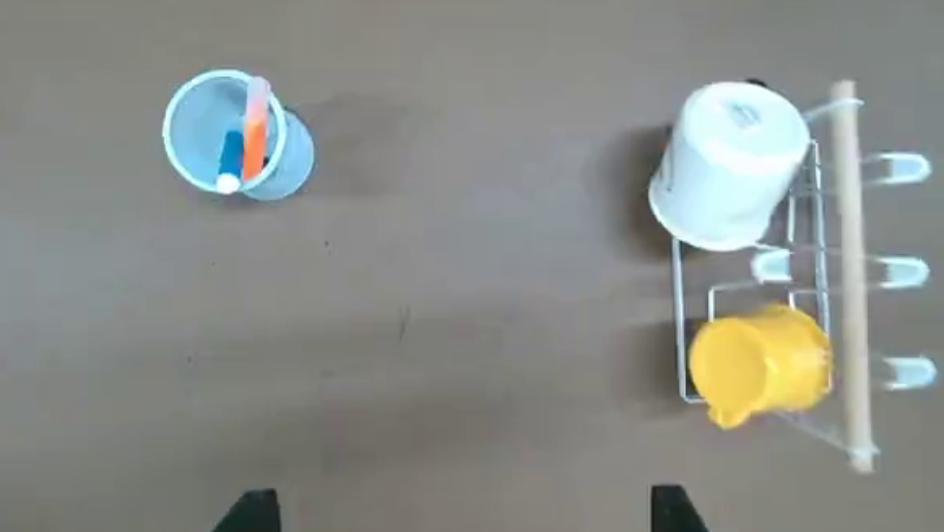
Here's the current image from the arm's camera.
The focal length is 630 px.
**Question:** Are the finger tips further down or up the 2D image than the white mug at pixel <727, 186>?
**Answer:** The finger tips are further down in the 2D image.

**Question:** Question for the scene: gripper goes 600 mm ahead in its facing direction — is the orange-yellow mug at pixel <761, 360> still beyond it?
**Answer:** No

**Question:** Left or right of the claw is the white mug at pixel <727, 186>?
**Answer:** Pretty sure it's right.

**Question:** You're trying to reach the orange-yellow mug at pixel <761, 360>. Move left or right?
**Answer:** Right, I think.

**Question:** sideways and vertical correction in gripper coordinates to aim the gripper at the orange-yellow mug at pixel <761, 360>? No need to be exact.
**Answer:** The in-plane displacement from the gripper axis to the orange-yellow mug at pixel <761, 360> amounts to 17 cm to the right and 3 cm down.

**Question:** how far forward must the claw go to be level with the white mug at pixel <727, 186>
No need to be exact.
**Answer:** The white mug at pixel <727, 186> is 27 cm ahead.

